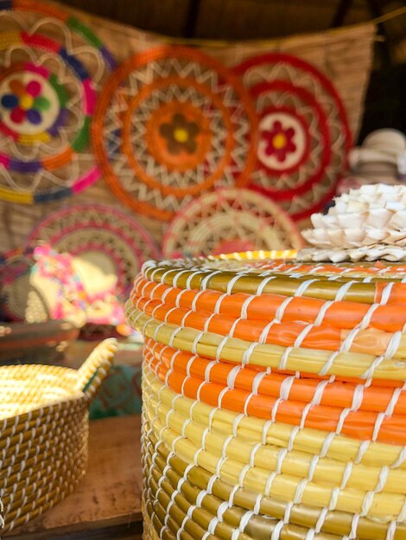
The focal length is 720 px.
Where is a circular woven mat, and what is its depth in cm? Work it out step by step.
Position in the image: (174, 129)
Edges: (115, 193), (227, 71)
Apparent size = √((227 - 115)² + (193 - 71)²) = 166 px
True size ≈ 38.1 cm
Distance from the camera = focal length · true size / apparent size = 720 · 38.1 / 166 = 165.3 cm
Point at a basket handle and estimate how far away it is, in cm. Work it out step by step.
Position in the image: (96, 368)
Edges: (83, 392), (111, 338)
Apparent size = √((111 - 83)² + (392 - 338)²) = 61 px
True size ≈ 8.4 cm
Distance from the camera = focal length · true size / apparent size = 720 · 8.4 / 61 = 99.1 cm
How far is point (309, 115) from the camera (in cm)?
175.5
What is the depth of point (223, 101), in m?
1.686
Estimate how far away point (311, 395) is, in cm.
75.0
